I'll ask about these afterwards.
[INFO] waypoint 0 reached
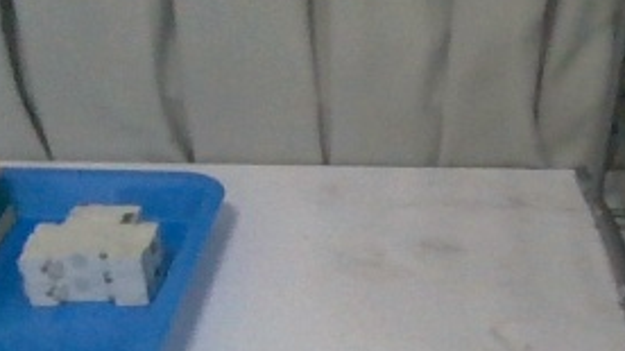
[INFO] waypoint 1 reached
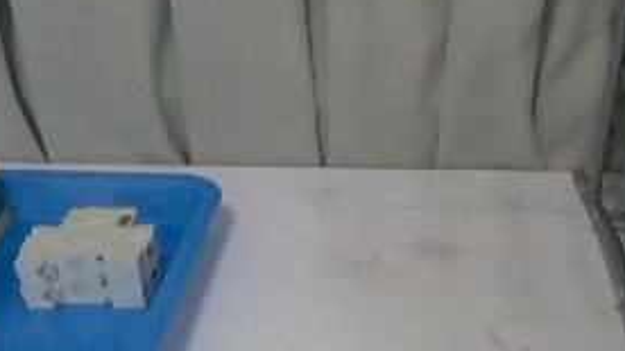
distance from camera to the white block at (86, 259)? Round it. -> Around 0.56 meters.
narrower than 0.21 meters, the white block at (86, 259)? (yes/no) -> Yes.
